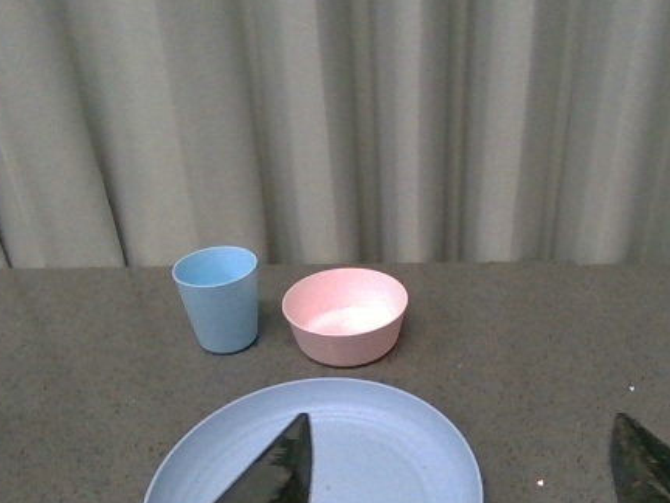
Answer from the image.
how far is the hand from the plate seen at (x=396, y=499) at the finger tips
It's 346 millimetres.
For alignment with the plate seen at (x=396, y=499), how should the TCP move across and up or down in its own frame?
You'd move 11 millimetres to the left and 267 millimetres down.
